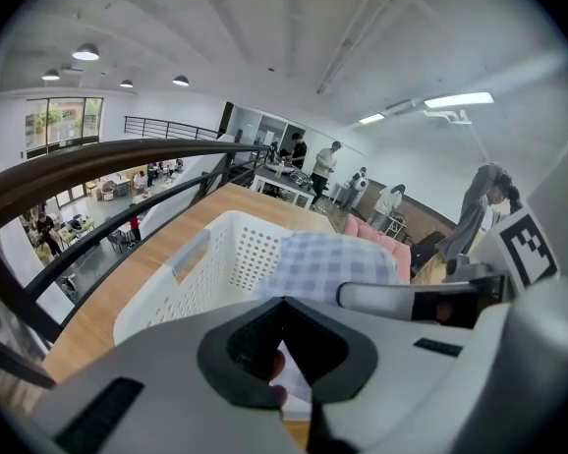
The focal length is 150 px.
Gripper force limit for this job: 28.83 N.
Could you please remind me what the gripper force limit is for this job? 28.83 N
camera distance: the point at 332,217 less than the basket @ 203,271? No
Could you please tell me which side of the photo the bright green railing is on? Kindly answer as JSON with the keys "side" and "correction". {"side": "left", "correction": "The railing is dark brown or black, not bright green."}
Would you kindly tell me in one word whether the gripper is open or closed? Open
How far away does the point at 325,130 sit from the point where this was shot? In this image, the depth of the point at 325,130 is roughly 4.55 m.
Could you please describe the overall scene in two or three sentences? A wide-angle wrist or hand-held camera looks over a wooden surface beside a dark railing, with a white perforated basket and a checkered cloth close by. Several people are standing or working in the bright room beyond. To the left, past the railing, there is a lower floor with more people and furniture.
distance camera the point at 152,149 Seen from the camera, the point at 152,149 lies at a depth of 0.34 m.
